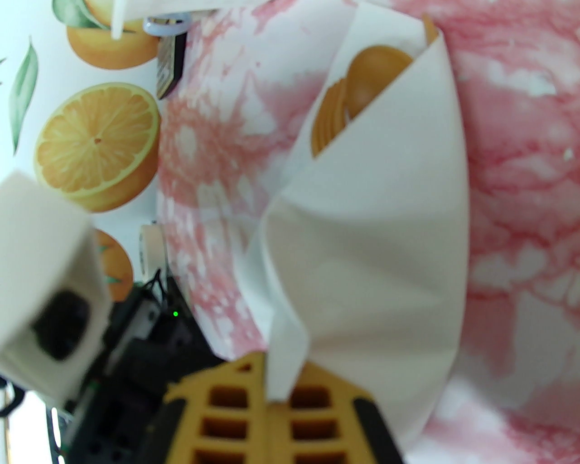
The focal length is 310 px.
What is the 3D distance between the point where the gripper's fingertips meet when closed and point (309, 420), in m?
0.035

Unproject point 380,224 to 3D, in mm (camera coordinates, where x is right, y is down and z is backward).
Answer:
(35, 2, -93)

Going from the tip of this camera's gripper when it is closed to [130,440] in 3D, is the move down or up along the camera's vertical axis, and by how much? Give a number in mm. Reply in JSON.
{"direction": "down", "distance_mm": 30}

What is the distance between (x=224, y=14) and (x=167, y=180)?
0.289 metres

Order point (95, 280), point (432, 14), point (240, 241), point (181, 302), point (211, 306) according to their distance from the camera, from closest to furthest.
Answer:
point (95, 280) < point (432, 14) < point (240, 241) < point (211, 306) < point (181, 302)

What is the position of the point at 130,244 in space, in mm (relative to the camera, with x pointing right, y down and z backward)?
(-331, 60, -650)

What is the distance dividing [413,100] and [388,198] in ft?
0.108

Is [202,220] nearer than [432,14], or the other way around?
[432,14]

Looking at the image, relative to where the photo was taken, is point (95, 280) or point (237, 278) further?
point (237, 278)

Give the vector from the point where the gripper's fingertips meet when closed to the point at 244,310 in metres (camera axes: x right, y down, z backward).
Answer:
(-0.024, 0.024, -0.145)

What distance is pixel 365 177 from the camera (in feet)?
0.309

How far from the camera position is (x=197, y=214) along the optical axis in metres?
0.331

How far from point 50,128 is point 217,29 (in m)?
0.446

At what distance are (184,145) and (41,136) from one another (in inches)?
15.18

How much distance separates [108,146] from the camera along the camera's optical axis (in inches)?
21.73

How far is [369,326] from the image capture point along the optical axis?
92 mm

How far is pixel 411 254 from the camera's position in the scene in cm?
9.0

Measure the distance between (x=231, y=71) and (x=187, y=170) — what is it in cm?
15.3

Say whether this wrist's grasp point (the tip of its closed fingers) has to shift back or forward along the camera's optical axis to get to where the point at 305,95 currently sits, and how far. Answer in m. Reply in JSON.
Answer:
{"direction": "forward", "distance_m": 0.065}

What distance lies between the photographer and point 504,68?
0.205 feet

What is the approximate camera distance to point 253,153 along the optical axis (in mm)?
209

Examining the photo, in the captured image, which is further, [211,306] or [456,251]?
[211,306]

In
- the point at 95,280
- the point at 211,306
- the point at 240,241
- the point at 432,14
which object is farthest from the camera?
the point at 211,306

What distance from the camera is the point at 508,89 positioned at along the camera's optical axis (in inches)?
2.50

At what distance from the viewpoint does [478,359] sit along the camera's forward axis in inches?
3.00

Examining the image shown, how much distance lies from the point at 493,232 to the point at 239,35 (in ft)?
0.784

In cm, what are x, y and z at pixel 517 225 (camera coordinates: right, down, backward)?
(7.5, 0.2, -6.7)
